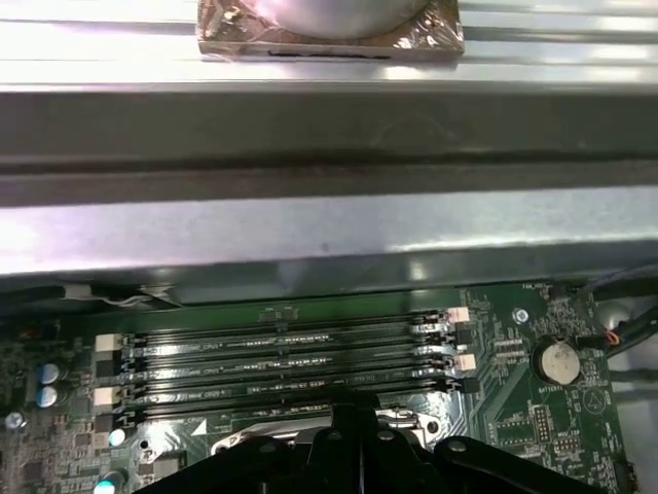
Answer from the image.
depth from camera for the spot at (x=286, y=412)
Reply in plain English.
The distance between the lens and the spot at (x=286, y=412) is 181 millimeters.
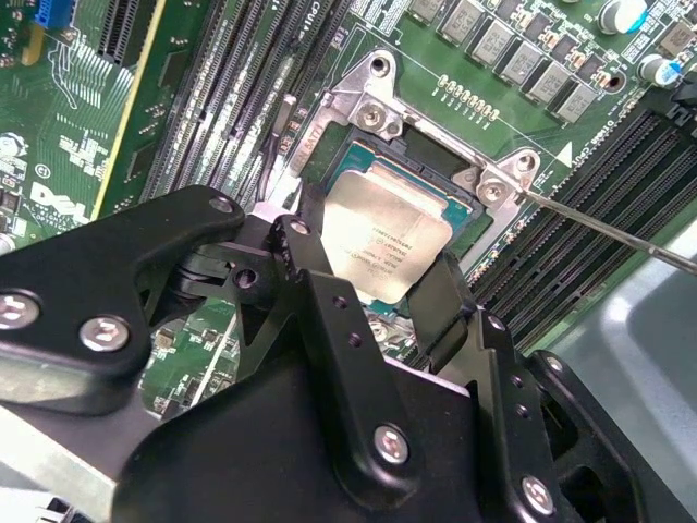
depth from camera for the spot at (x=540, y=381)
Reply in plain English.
The distance between the lens and the spot at (x=540, y=381) is 108 millimeters.
